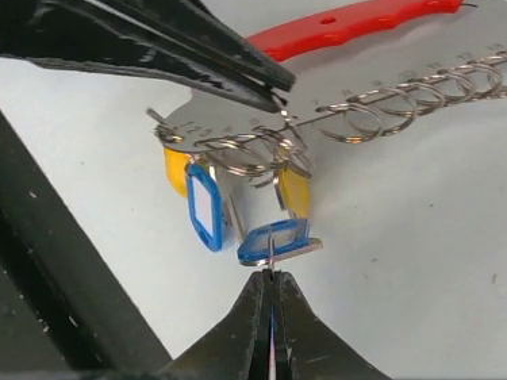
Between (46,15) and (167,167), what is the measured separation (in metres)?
0.13

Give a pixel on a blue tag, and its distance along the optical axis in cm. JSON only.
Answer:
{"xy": [280, 244], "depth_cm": 15.9}

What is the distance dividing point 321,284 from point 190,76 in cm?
12.9

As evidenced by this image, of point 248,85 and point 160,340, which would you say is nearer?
point 248,85

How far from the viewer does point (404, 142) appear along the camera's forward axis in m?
0.23

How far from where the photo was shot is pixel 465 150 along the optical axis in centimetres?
22.1

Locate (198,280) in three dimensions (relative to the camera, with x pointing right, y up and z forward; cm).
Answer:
(-2.5, -4.1, 24.0)

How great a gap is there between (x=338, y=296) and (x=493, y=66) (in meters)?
0.11

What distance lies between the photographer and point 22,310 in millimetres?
253

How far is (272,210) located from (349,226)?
0.113 feet

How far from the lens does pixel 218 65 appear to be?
0.13 metres

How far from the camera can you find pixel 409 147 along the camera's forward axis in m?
0.23

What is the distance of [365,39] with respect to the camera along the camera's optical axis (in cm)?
23.0

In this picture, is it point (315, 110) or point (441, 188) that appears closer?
point (315, 110)

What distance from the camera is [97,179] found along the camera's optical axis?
0.25m

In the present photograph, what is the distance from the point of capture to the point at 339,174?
0.757 feet

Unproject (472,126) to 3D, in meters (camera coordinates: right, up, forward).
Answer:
(0.093, 0.027, 0.221)
